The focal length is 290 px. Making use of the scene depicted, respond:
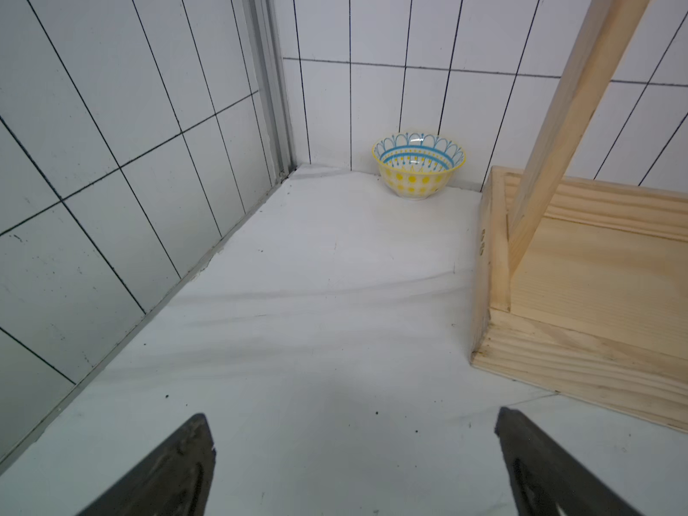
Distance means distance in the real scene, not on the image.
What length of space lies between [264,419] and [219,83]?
365 millimetres

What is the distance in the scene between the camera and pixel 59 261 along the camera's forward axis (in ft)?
0.823

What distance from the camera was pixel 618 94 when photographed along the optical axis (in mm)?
299

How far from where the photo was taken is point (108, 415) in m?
0.210

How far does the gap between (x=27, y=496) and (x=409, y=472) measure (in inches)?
9.09

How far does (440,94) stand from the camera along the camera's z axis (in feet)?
1.131

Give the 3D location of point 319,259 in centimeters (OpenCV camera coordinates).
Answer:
(-2.6, 0.1, 31.2)

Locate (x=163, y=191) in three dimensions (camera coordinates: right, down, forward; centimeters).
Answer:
(-20.2, -7.0, 32.8)

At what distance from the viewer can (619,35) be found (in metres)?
0.154

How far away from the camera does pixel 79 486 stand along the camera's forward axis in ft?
0.588

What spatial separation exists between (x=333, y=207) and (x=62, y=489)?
325mm

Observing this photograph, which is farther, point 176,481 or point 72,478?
point 72,478

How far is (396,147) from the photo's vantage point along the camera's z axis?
39.6 centimetres

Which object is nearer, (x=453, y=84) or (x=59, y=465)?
(x=59, y=465)

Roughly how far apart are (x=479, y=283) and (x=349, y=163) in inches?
10.87

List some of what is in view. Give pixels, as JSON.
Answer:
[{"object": "patterned bowl", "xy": [418, 169]}]

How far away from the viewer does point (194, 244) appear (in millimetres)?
370

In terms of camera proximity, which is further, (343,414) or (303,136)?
(303,136)
